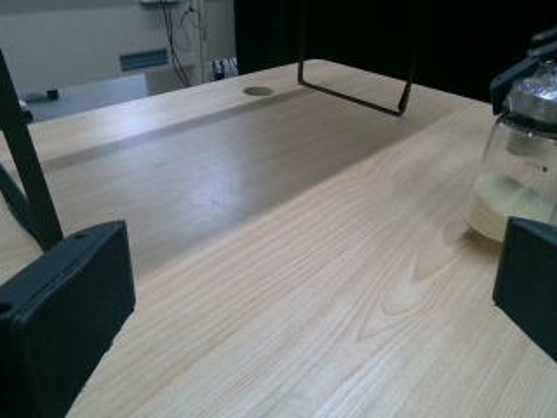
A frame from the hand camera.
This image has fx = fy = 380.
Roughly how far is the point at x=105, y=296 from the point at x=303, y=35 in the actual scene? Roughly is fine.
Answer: My estimate is 713 mm.
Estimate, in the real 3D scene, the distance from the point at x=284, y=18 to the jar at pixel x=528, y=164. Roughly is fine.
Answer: My estimate is 1407 mm.
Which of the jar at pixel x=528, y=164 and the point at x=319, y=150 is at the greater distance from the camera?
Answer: That would be the point at x=319, y=150.
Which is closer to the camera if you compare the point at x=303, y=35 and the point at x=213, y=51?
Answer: The point at x=303, y=35, I think.
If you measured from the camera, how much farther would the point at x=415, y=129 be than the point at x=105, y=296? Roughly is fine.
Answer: Something like 485 mm.
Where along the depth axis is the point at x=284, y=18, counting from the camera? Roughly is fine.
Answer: Close to 1485 mm.
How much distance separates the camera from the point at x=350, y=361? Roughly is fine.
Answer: 235 mm.
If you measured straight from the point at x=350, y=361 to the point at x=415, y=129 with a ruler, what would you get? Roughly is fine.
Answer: approx 423 mm
